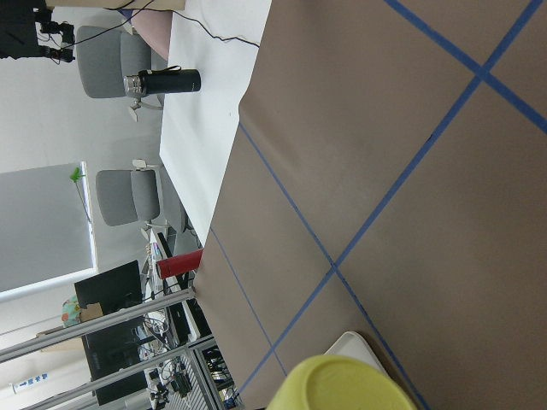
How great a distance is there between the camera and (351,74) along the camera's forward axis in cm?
57.3

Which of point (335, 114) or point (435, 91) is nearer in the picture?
point (435, 91)

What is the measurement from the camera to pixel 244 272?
1.046 metres

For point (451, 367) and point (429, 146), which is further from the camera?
point (451, 367)

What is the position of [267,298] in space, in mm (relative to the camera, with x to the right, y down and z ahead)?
(-18, 232, 964)

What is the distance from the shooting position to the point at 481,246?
0.458 meters

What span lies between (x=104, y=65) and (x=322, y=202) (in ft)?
7.473

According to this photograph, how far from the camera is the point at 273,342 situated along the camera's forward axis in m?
0.984

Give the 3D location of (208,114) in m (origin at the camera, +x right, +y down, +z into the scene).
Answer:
(-0.215, -0.288, 1.281)

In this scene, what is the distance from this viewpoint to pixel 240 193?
96.4 cm

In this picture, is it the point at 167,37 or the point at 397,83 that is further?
the point at 167,37

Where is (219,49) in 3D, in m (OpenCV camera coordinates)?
(-0.158, -0.439, 1.127)

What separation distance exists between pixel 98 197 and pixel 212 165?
6.155 ft

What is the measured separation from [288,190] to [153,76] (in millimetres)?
674

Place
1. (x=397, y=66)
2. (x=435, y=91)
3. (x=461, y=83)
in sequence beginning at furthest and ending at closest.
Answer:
(x=397, y=66)
(x=435, y=91)
(x=461, y=83)

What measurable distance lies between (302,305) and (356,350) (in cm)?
16.4

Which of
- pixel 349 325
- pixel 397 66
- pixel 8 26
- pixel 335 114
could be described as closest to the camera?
pixel 397 66

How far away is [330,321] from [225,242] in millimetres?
453

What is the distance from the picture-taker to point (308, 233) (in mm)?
751

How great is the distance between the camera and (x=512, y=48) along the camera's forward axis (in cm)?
38.5

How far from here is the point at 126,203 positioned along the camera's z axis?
9.923ft

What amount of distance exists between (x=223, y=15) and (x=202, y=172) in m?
0.543

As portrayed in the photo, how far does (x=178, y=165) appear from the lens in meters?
1.638
